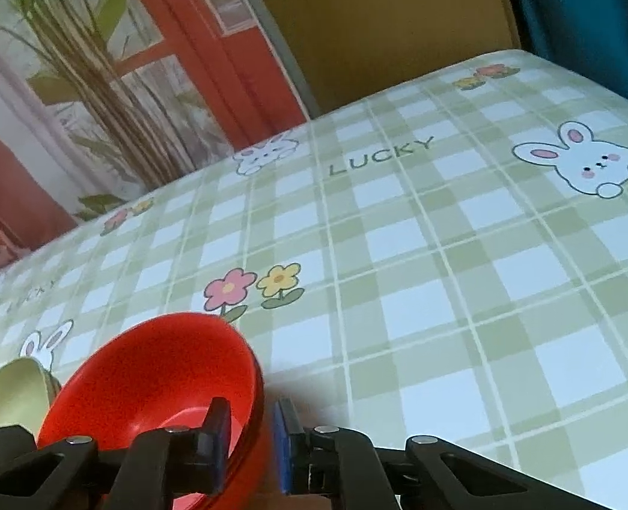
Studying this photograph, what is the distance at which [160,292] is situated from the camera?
346 millimetres

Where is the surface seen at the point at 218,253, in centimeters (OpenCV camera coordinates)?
(-7.6, -0.2, 35.6)

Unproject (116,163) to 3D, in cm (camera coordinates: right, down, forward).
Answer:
(-27.0, -13.3, 57.8)

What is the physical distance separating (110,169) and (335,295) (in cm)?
45.9

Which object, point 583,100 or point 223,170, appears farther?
point 223,170

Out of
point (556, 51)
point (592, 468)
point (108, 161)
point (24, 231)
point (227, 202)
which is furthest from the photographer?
point (24, 231)

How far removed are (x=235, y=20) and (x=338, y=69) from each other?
14.0 centimetres

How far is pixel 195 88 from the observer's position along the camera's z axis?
519 millimetres

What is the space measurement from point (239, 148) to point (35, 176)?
1.007ft

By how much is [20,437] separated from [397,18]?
1.820 feet

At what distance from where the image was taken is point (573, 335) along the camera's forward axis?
18.4 cm

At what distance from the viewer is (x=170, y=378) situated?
0.20 metres

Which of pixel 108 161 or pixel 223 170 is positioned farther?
pixel 108 161

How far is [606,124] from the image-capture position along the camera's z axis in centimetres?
29.5

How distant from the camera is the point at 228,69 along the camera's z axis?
0.51 metres

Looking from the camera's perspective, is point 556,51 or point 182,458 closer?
point 182,458

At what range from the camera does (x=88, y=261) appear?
1.494ft

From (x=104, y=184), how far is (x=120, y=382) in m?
0.48

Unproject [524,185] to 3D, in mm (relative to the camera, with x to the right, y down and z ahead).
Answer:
(141, -49, 277)

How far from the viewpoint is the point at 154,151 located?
577 millimetres

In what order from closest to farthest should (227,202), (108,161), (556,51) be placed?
(227,202) → (556,51) → (108,161)

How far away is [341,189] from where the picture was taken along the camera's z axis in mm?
357

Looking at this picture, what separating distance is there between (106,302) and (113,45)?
1.065 feet
